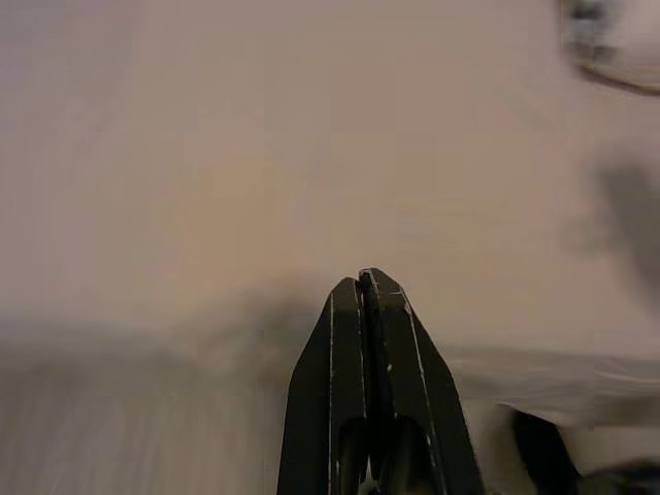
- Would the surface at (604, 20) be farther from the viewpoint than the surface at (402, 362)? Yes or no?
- Yes
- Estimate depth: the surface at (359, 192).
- 35.2cm
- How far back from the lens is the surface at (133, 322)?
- 33.8cm
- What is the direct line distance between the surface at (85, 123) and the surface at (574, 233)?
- 44.4cm
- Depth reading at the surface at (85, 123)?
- 39.4cm
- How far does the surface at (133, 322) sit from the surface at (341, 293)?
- 29.7cm
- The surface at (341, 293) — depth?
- 9.4cm
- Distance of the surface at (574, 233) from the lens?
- 34.3cm
